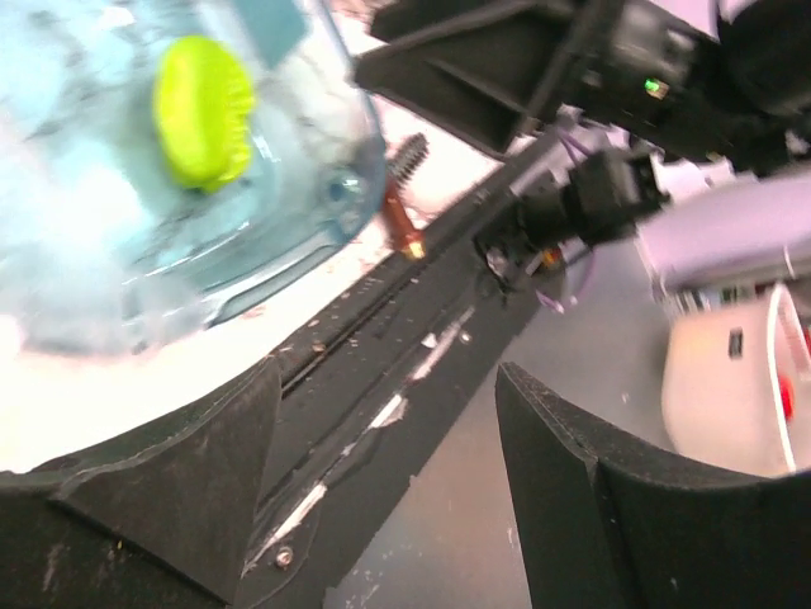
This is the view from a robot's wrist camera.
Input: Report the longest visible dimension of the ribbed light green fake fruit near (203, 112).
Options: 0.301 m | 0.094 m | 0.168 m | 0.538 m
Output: 0.094 m
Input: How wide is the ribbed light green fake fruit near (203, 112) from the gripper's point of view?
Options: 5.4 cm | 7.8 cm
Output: 5.4 cm
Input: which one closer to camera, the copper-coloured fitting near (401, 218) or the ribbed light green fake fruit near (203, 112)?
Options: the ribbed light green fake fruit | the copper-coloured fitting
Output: the ribbed light green fake fruit
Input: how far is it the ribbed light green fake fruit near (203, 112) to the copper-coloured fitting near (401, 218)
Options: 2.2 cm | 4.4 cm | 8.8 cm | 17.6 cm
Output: 17.6 cm
